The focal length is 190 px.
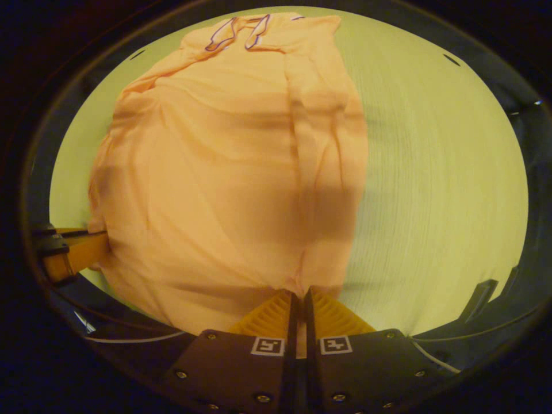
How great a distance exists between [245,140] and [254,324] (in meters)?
0.138

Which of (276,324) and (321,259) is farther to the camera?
(321,259)

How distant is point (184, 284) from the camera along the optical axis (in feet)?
0.434

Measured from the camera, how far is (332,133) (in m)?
0.122

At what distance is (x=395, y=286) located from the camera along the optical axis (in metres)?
0.117

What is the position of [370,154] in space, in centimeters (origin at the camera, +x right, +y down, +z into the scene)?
(7.0, -4.6, 12.1)

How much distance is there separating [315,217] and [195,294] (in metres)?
0.125

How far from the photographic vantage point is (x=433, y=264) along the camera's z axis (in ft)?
0.374

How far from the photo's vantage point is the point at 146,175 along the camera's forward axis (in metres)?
0.135

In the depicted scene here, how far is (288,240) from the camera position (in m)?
0.124

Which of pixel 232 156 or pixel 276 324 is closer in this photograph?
pixel 276 324

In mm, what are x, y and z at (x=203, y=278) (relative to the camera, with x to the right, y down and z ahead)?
(-60, 64, 129)

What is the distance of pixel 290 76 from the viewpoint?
12.6 cm

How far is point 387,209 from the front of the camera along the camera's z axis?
0.120 metres

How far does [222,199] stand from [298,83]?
12.7 cm

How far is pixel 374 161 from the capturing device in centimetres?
12.1

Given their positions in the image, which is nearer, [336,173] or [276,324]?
[276,324]

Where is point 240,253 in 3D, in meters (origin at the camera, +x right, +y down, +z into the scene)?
(-0.026, 0.038, 0.127)

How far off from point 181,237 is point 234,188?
0.206 ft

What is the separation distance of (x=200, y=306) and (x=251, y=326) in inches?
3.03

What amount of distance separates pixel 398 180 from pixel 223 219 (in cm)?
13.7
